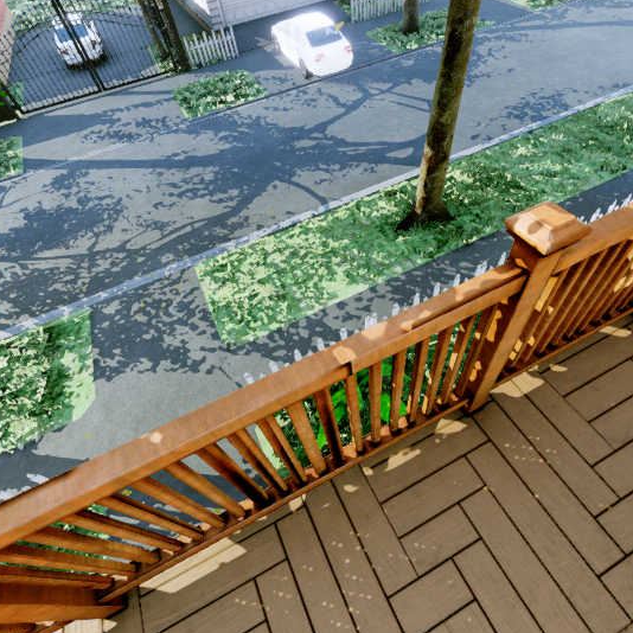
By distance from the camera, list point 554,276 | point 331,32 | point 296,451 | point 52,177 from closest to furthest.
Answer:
1. point 554,276
2. point 296,451
3. point 52,177
4. point 331,32

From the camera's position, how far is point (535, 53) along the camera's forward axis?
43.2ft

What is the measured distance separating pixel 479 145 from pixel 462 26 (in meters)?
5.24

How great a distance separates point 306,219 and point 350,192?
1.53 meters

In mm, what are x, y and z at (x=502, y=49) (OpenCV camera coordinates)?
(6886, -9906, 13753)

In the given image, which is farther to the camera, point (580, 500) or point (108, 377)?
point (108, 377)

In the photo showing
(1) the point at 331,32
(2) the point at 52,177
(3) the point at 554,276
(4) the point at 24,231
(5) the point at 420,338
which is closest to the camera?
(5) the point at 420,338

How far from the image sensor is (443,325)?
1017 mm

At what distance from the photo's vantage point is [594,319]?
1717 millimetres

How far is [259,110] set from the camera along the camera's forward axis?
13.0m

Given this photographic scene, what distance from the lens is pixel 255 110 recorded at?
13.1m

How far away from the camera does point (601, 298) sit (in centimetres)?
154

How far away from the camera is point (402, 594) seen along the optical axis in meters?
1.40

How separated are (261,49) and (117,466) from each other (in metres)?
19.5

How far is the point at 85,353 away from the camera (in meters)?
7.43

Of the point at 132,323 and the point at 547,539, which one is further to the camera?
the point at 132,323

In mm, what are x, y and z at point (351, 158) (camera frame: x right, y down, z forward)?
(992, -4425, 10547)

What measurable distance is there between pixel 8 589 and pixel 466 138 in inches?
478

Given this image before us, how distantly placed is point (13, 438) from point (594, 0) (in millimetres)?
24646

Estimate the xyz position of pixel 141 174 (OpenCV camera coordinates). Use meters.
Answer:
(-5.13, -4.18, 11.37)

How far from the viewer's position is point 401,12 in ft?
56.2

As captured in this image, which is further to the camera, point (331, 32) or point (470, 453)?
point (331, 32)

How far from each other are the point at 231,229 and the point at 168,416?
482 centimetres
